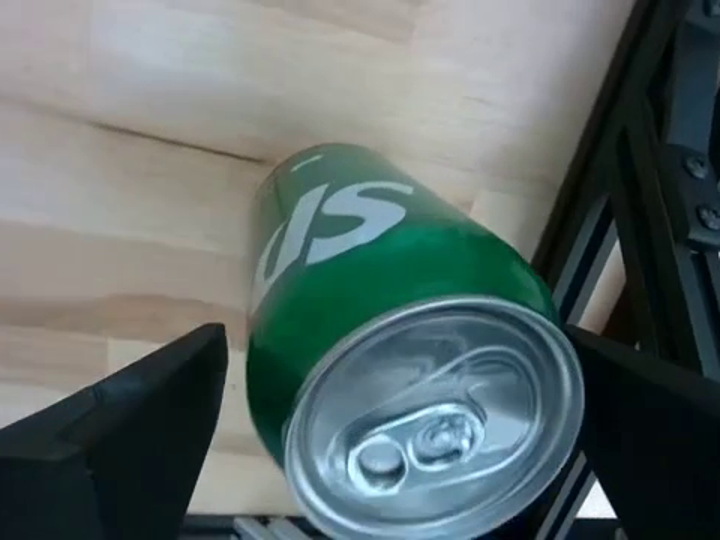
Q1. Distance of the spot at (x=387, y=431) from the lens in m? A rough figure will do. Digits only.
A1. 0.08

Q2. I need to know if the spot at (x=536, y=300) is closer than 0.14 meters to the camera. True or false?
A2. true

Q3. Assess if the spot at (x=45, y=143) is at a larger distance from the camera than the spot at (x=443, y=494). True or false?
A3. true

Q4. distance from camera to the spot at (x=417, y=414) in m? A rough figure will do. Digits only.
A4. 0.08

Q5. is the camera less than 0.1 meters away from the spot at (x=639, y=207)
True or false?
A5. false

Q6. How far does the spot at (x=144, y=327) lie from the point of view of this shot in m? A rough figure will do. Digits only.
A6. 0.20

